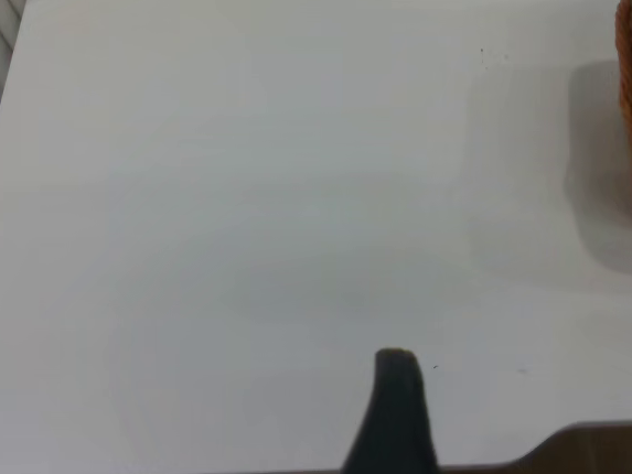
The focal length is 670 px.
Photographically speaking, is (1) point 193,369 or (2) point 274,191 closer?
(1) point 193,369

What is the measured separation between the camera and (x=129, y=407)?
0.475 m

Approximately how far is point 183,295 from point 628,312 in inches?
12.81

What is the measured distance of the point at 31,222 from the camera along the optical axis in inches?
21.65

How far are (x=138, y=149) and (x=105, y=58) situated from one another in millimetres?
110

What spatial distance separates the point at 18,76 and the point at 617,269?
0.535 m

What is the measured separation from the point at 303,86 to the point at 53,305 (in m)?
0.277

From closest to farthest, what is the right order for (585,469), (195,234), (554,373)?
(554,373) → (195,234) → (585,469)

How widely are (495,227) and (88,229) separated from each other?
32.1 cm

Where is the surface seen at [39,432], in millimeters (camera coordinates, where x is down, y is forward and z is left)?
(134, 471, 189)

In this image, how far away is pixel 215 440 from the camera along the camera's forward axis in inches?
18.14

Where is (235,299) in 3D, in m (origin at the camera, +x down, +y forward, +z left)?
(0.047, 0.508, 0.060)

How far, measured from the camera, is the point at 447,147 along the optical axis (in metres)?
0.562

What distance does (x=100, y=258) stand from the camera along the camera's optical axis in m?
0.531

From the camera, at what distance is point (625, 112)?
46.4cm

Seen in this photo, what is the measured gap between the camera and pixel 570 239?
1.692ft

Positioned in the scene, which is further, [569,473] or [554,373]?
[569,473]

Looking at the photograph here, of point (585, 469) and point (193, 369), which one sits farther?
point (585, 469)

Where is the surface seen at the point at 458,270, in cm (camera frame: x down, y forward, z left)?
(2.5, 50.9, -10.8)

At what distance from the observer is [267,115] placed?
0.589 metres

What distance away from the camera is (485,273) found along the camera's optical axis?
507mm

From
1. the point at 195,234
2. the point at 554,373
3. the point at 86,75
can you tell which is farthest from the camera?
the point at 86,75

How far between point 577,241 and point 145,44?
0.418 metres
